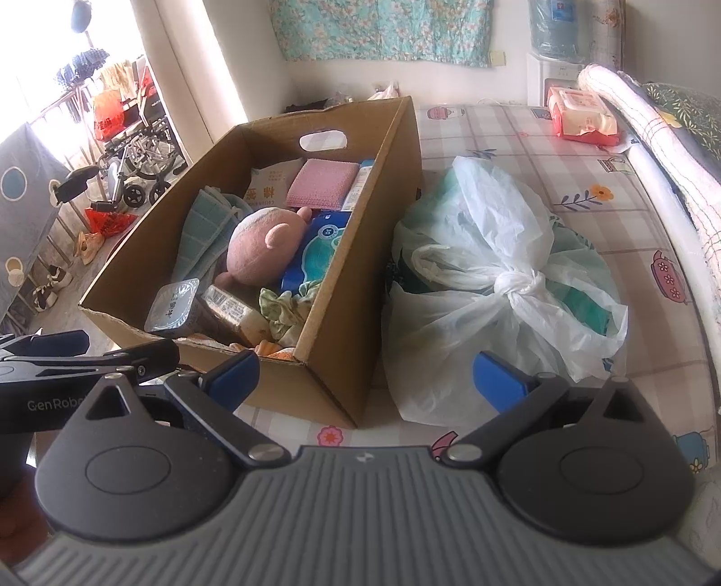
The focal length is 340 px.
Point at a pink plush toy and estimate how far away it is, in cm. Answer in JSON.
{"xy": [262, 248], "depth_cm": 32.3}
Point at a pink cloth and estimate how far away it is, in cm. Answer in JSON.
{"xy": [322, 183], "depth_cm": 44.5}
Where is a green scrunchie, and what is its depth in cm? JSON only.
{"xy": [284, 307], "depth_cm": 25.3}
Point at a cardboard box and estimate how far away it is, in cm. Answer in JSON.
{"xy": [361, 316], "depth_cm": 23.4}
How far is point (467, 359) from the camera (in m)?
0.20
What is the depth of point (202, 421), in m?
0.06
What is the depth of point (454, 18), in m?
1.38
